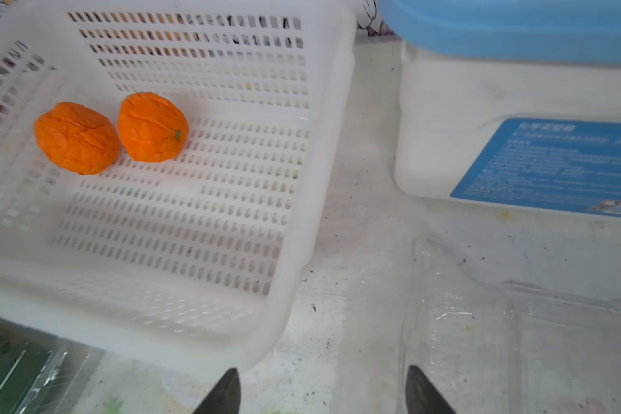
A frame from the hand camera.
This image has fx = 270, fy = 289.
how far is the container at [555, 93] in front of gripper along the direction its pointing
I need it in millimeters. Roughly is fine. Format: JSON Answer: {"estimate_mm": 79}
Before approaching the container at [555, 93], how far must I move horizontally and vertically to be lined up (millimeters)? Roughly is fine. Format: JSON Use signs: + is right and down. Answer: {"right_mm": 111, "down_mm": -83}
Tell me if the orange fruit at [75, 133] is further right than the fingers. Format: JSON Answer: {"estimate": false}
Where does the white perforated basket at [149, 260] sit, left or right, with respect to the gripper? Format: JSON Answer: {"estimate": "left"}
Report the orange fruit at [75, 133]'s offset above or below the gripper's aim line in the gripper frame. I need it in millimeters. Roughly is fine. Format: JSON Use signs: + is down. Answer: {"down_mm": -44}
